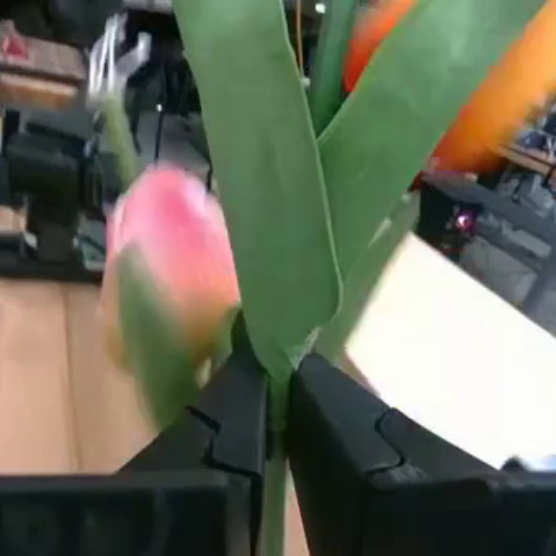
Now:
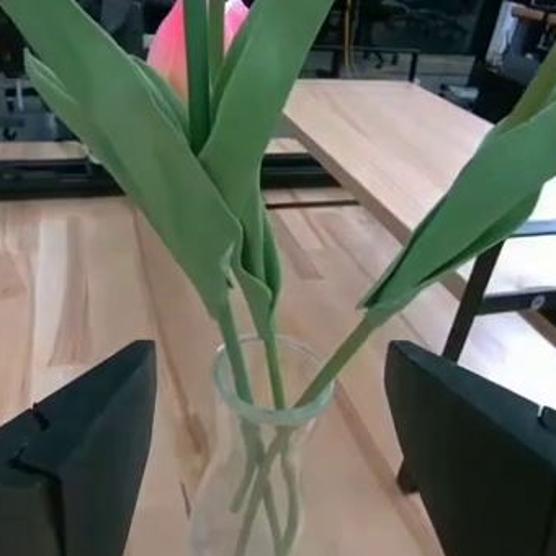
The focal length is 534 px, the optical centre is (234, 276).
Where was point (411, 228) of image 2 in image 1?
hidden
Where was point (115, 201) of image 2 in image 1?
[46, 288]
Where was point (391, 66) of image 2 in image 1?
hidden
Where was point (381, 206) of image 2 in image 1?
[361, 373]
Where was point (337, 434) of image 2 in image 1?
out of view
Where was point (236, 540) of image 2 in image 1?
out of view
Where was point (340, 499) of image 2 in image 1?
out of view
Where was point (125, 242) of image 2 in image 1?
[51, 343]
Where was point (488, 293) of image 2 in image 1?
hidden
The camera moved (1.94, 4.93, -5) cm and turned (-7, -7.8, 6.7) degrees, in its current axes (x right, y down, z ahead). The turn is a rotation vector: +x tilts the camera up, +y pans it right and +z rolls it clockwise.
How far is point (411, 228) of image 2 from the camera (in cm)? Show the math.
Same point in image 1: hidden, so can't triangulate
Depth ≈ 30.0 cm
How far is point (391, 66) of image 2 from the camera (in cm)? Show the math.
Same point in image 1: hidden, so can't triangulate
Depth ≈ 428.6 cm
